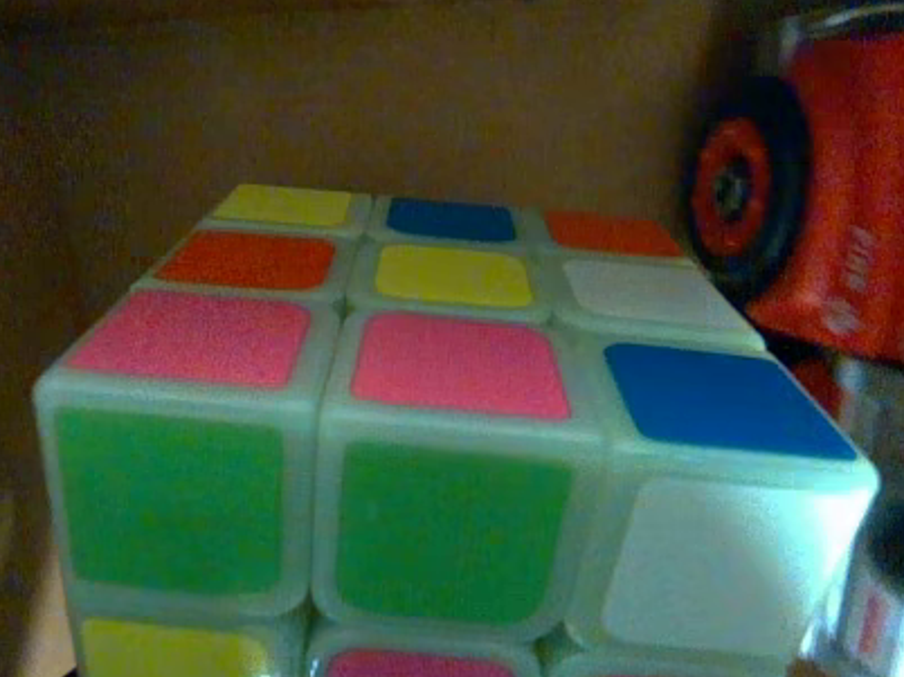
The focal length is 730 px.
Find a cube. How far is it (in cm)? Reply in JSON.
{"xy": [459, 441], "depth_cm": 4.7}
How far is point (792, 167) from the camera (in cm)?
9.8
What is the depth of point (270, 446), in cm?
4.8
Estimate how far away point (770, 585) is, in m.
0.051
